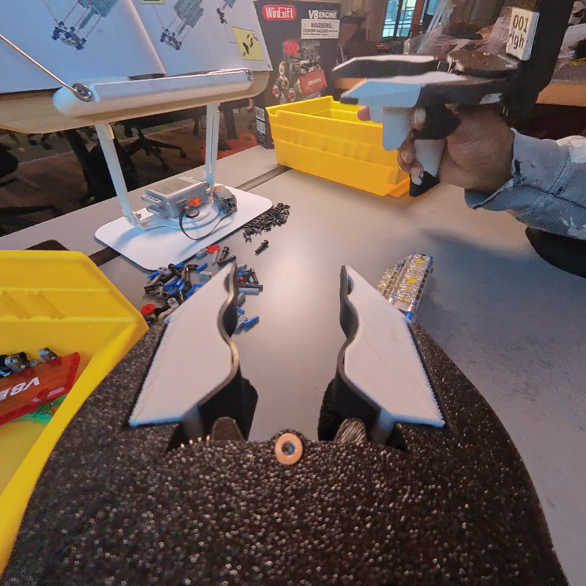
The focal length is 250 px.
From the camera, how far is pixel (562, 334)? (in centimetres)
22.3cm

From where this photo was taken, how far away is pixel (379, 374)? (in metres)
0.073m

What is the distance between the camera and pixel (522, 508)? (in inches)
1.9in

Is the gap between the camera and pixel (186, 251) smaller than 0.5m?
yes

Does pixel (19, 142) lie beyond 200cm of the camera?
yes

